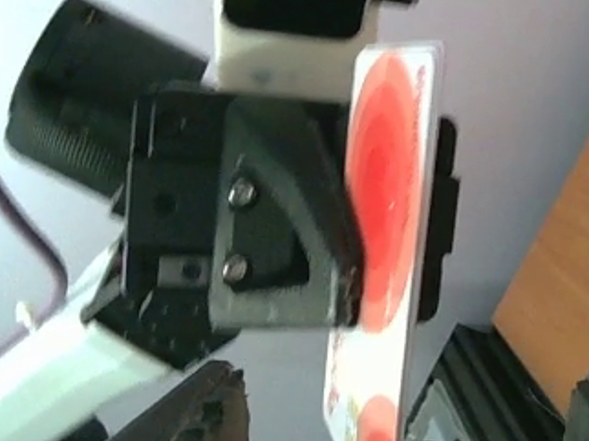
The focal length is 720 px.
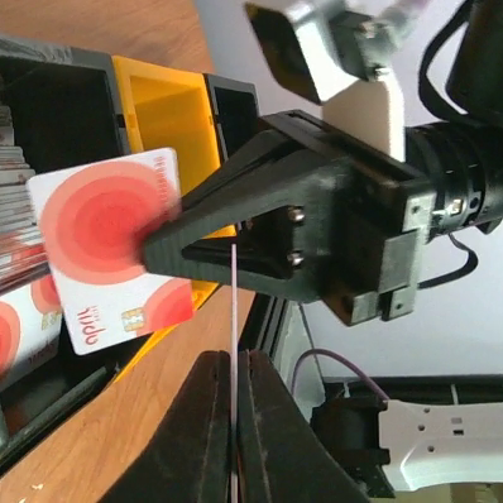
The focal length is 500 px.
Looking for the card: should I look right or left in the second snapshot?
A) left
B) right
A

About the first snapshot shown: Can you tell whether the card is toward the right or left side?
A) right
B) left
A

